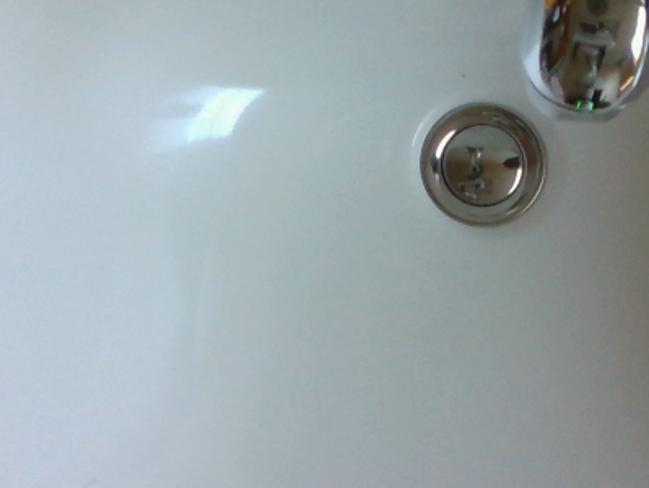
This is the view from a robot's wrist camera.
The estimated depth of the spot at pixel (54, 72) from the camera is 29.6 cm.
The segment joining the spot at pixel (54, 72) and the spot at pixel (39, 80) has a length of 0.6 cm.
The estimated depth of the spot at pixel (168, 23) from the camera is 29.5 cm.
The segment joining the spot at pixel (77, 114) and the spot at pixel (168, 23) has a length of 3.9 cm.
Measured point to point, the spot at pixel (75, 93) and the spot at pixel (116, 25) are 2.4 cm apart.
The distance from the camera to the spot at pixel (39, 80) is 29.7 cm.
